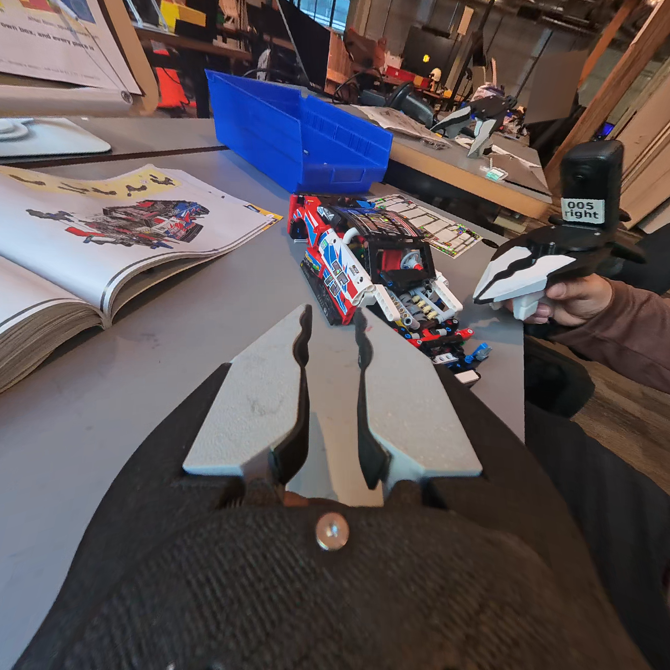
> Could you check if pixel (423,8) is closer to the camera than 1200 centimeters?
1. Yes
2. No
1
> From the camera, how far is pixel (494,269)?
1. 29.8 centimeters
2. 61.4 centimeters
1
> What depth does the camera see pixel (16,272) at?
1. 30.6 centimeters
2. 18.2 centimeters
2
